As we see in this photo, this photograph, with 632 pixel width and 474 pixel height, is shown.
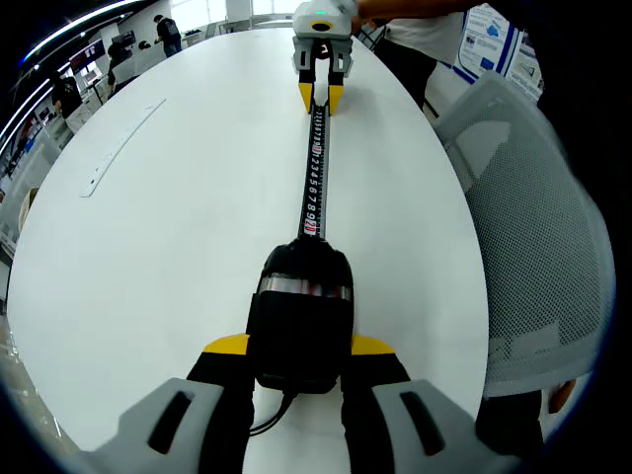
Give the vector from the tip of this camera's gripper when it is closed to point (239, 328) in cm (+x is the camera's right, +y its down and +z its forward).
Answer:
(-5.5, 1.0, 3.2)

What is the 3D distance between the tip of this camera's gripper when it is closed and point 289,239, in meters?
0.092

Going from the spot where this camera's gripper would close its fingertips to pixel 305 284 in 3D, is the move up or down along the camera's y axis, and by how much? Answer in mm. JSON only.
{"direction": "up", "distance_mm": 40}

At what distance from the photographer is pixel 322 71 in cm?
38.1

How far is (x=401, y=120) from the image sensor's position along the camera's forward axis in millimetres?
290

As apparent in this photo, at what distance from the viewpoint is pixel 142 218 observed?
7.32 inches

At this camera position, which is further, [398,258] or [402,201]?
[402,201]

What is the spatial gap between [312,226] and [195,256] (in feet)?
0.363

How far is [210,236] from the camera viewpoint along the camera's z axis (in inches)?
7.11

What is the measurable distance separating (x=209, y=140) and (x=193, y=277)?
191 millimetres

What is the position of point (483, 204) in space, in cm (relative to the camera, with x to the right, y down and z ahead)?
(32.2, -6.5, 27.3)

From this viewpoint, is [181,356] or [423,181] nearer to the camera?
[181,356]

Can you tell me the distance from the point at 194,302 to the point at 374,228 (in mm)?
177

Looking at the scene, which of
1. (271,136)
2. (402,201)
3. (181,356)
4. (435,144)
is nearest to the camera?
(181,356)

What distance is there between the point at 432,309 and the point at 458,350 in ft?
0.184

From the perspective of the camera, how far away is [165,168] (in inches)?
8.66

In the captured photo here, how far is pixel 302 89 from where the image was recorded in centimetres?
24.4

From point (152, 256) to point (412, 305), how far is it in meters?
0.250

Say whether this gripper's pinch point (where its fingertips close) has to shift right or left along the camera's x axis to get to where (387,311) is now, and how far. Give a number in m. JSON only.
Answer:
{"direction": "right", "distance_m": 0.065}

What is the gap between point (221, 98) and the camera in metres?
0.306

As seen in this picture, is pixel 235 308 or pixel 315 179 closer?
pixel 235 308

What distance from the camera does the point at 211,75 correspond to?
385mm

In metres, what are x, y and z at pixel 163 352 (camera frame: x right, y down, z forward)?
(-0.123, 0.096, 0.131)

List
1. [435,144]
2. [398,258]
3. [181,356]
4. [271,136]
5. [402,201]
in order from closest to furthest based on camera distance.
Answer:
1. [181,356]
2. [398,258]
3. [402,201]
4. [271,136]
5. [435,144]

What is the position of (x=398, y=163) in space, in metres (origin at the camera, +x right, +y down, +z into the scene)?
(0.118, -0.099, 0.236)

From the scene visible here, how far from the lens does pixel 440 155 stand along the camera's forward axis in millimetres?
257

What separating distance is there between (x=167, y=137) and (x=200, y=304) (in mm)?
276
